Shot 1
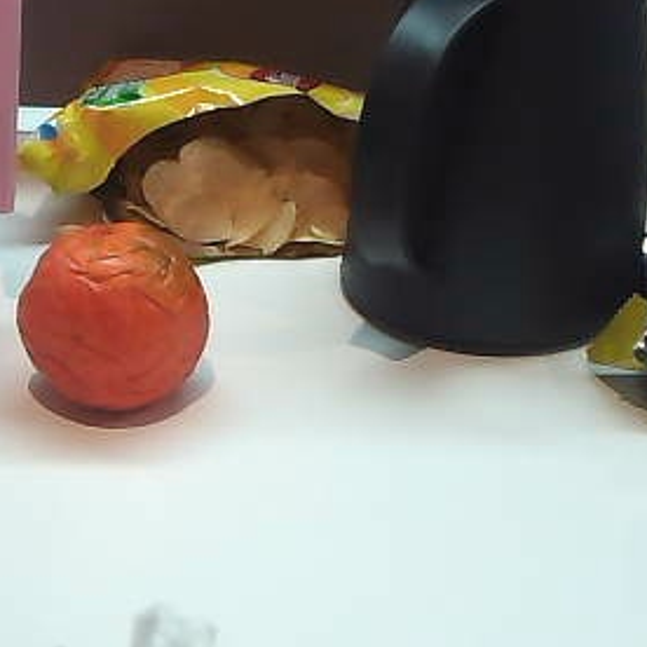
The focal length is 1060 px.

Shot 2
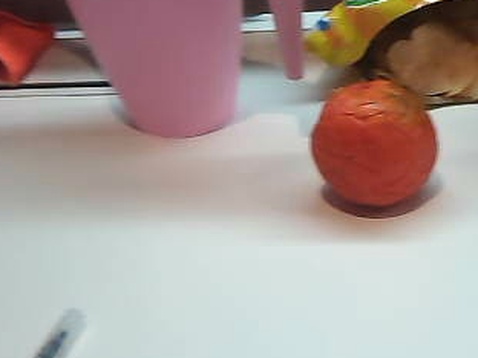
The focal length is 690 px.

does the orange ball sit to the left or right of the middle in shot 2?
right

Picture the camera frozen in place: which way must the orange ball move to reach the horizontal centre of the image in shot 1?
right

